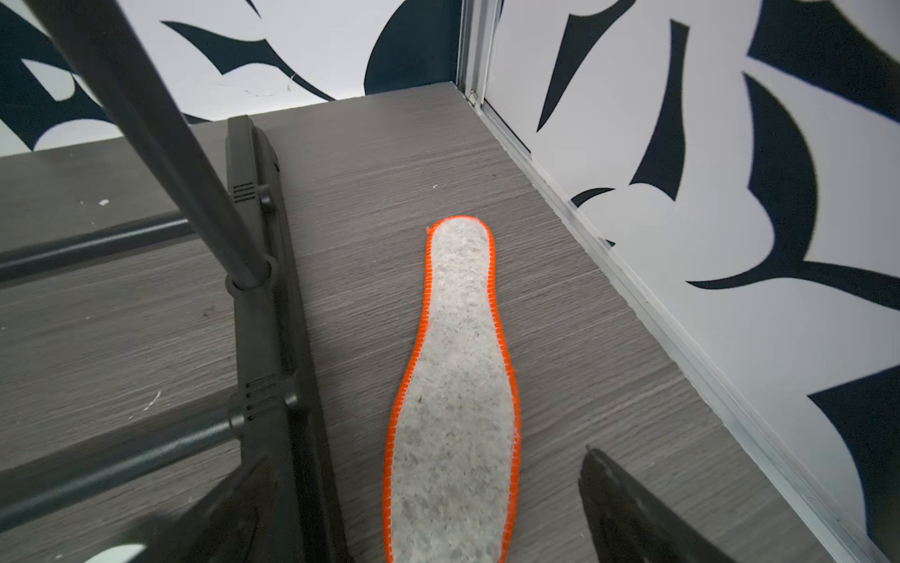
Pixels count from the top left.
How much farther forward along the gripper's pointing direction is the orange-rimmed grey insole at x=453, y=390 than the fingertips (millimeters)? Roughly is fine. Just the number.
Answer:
82
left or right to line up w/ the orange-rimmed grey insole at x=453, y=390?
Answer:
right
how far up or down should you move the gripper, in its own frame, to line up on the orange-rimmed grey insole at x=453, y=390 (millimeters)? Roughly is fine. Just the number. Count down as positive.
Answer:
52
